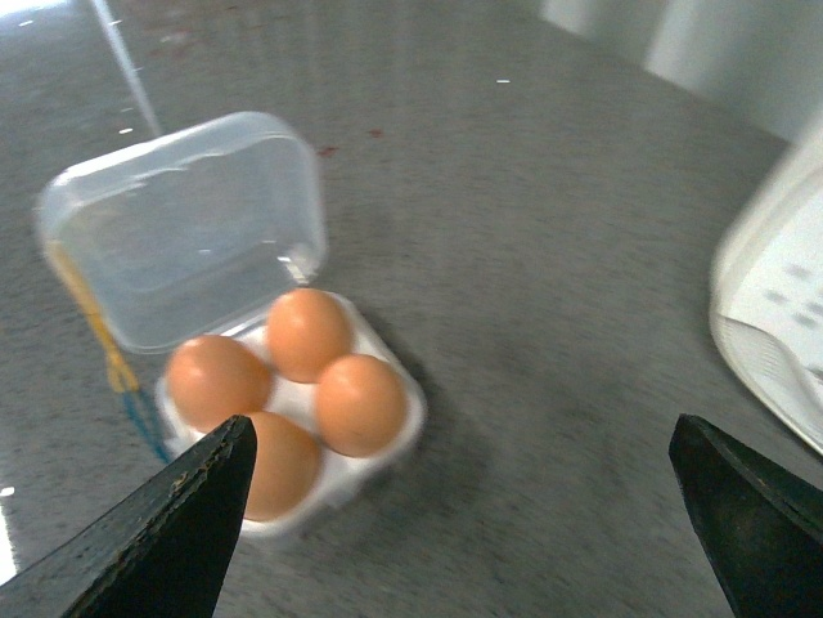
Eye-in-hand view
How far should the end effector advance along its axis to be level with the egg at pixel 358,393?
A: 3.6 inches
B: 6.9 inches
A
how much left or right till im lined up with the egg at pixel 358,393
A: 1.2 inches to the right
B: 1.2 inches to the left
B
